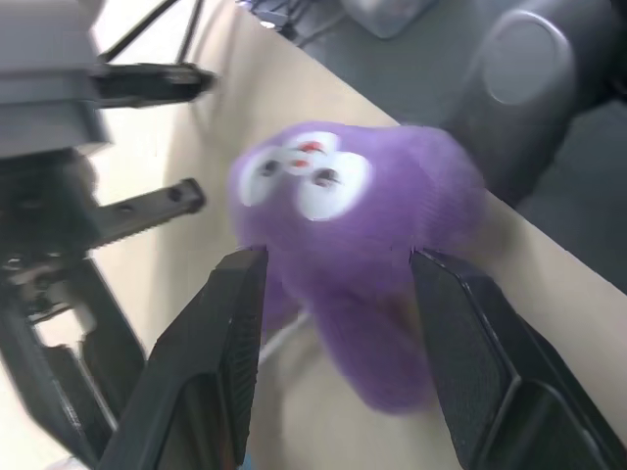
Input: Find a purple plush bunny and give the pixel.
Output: [361, 215]
